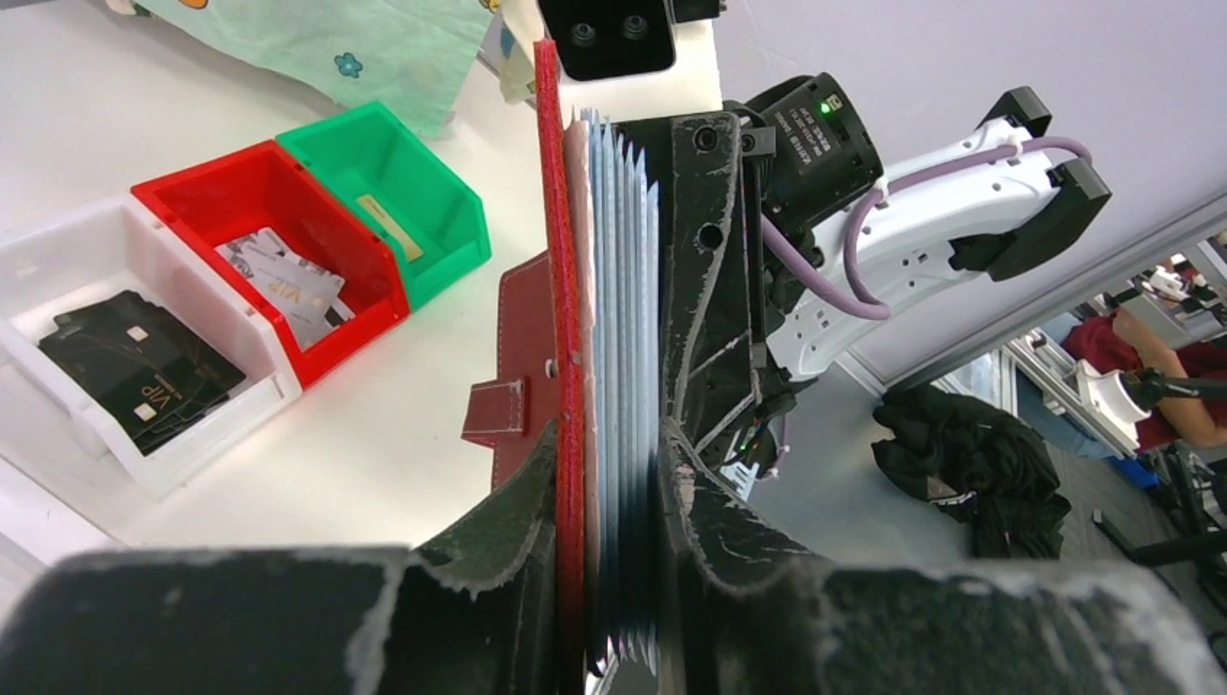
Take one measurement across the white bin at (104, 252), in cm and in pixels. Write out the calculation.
Real span ≈ 18.9 cm
Edge pixels: (37, 227), (209, 461)
Span in the image = sqrt((209 - 37)^2 + (461 - 227)^2) = 290 px
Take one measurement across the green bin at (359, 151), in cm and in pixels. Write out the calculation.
Real span ≈ 18.0 cm
Edge pixels: (335, 116), (462, 274)
Span in the image = sqrt((462 - 335)^2 + (274 - 116)^2) = 203 px
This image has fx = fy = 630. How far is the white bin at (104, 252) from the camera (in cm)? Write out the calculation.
Depth = focal length * real span / span in the image = 630 * 18.9 / 290 = 41.1 cm
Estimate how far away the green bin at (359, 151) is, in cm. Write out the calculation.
Depth = focal length * real span / span in the image = 630 * 18.0 / 203 = 55.9 cm
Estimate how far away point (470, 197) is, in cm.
61.1
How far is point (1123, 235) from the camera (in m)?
0.740
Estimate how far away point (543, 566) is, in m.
0.073
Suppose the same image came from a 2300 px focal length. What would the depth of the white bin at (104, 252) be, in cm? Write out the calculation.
Depth = focal length * real span / span in the image = 2300 * 18.9 / 290 = 149.9 cm
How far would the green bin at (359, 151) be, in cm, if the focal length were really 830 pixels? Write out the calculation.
Depth = focal length * real span / span in the image = 830 * 18.0 / 203 = 73.6 cm
